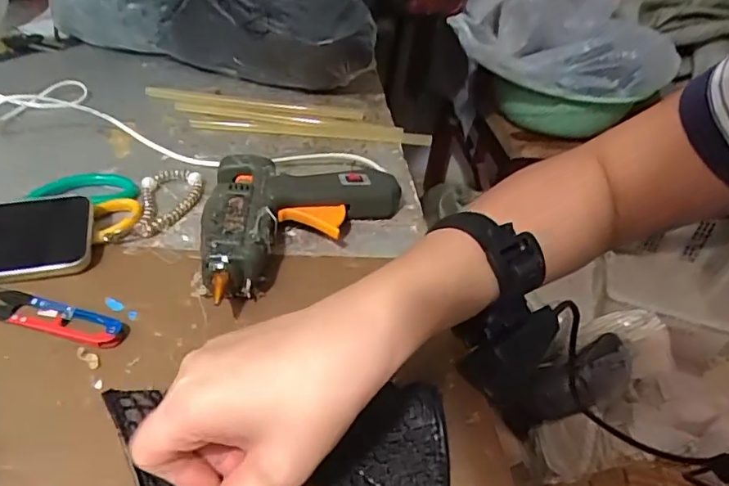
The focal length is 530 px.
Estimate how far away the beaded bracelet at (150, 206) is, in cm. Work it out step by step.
Endpoints: (140, 189), (204, 189)
True size: about 5.8 cm
Apparent size = 204 - 140 = 64 px
Distance = focal length * true size / apparent size = 530 * 5.8 / 64 = 48.0 cm
